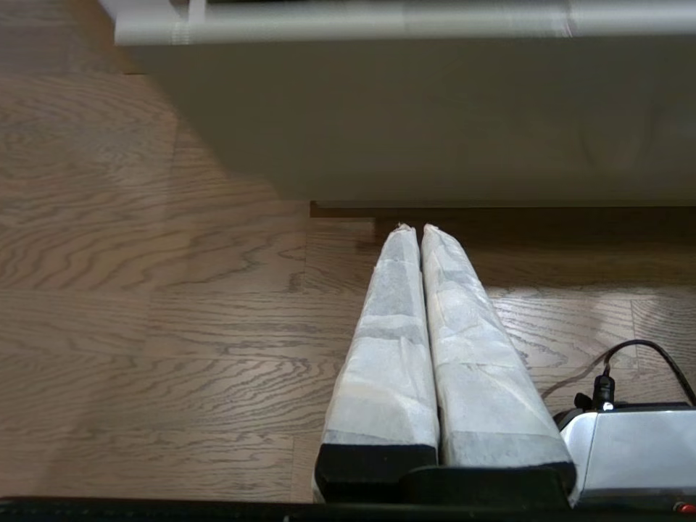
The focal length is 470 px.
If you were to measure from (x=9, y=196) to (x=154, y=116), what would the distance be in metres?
0.352

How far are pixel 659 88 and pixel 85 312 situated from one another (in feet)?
3.359

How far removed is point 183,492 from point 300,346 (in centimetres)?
32.3

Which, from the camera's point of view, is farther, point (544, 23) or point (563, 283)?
point (563, 283)

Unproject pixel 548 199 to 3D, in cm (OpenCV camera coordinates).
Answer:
(35.8, -10.9, 82.2)

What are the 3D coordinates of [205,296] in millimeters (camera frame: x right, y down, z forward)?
(-271, 69, 946)

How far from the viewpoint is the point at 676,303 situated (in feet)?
2.752

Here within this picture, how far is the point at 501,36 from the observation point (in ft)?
1.565

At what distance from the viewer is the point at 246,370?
89.6cm

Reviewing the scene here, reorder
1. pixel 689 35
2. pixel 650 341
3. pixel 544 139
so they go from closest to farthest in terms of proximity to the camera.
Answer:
pixel 689 35 < pixel 544 139 < pixel 650 341

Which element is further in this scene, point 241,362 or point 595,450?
point 241,362

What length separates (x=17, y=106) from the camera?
113.9 centimetres

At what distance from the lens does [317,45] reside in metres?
0.512

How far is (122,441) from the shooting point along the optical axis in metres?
0.897

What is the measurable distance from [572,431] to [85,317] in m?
0.892

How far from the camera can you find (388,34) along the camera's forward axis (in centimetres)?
48.8

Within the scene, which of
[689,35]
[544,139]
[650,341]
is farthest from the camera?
[650,341]

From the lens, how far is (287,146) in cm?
68.6

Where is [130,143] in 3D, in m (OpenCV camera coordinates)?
(-0.466, -0.254, 1.067)

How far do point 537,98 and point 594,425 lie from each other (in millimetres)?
410

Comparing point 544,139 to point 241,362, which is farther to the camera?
point 241,362

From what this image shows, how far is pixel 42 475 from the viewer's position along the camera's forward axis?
0.906m

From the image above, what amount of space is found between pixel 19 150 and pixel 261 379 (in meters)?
0.763
